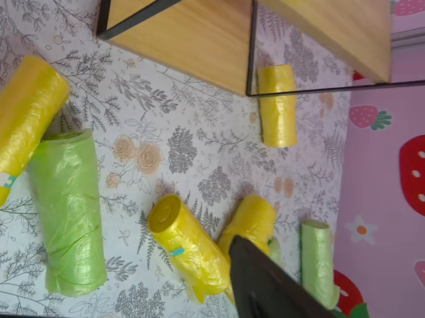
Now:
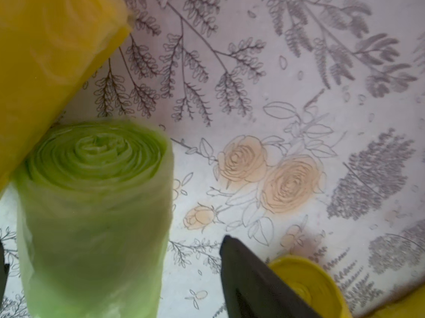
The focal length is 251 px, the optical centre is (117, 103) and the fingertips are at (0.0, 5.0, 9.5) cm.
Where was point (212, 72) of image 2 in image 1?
[101, 109]
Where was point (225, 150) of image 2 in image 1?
[115, 142]
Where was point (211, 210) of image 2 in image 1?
[117, 175]
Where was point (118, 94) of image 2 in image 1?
[66, 122]
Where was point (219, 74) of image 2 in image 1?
[104, 110]
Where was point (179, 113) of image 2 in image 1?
[92, 127]
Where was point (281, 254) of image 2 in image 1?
[158, 198]
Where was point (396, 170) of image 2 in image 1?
[190, 144]
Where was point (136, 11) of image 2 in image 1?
[70, 89]
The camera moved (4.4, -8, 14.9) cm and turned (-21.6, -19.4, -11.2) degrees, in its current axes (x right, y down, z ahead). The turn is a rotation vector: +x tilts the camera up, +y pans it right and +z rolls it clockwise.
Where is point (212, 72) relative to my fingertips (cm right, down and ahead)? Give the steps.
Match in image 1: (101, 109)
Lens distortion: small
Without the rotation = (101, 109) rotated by (21.6, 19.4, 11.2) degrees = (199, 14)
Disparity in y = 14 - 72 = -58 px
Pixels from centre = 14 - 103 = -89 px
Depth = (focal length * move down - pixels from centre * move ahead) / disparity = (251 * (-8) - (-89) * 14.9) / (-58) = (-2008 - (-1326.1)) / (-58) = -681.9 / (-58) = 11.8 cm
Right of the camera = (x - centre x) * depth / focal length = (212 - 117) * 11.8 / 251 = 4.5 cm
Down from the camera = (y - centre y) * depth / focal length = (72 - 103) * 11.8 / 251 = -1.5 cm
Offset = (right, down, depth) - fingertips = (4.5, -1.5, 11.8) - (0.0, 5.0, 9.5) = (4.5, -6.5, 2.3) cm
Between the fingers? no
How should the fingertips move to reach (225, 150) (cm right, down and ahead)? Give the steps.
Match in image 1: (115, 142)
Lens distortion: small
Without the rotation = (115, 142) rotated by (21.6, 19.4, 11.2) degrees = (206, 53)
Disparity in y = 53 - 150 = -97 px
Pixels from centre = 53 - 103 = -50 px
Depth = (focal length * move down - pixels from centre * move ahead) / disparity = (251 * (-8) - (-50) * 14.9) / (-97) = (-2008 - (-745)) / (-97) = -1263 / (-97) = 13.0 cm
Right of the camera = (x - centre x) * depth / focal length = (225 - 117) * 13.0 / 251 = 5.6 cm
Down from the camera = (y - centre y) * depth / focal length = (150 - 103) * 13.0 / 251 = 2.4 cm
Offset = (right, down, depth) - fingertips = (5.6, 2.4, 13.0) - (0.0, 5.0, 9.5) = (5.6, -2.6, 3.5) cm
Between the fingers? no
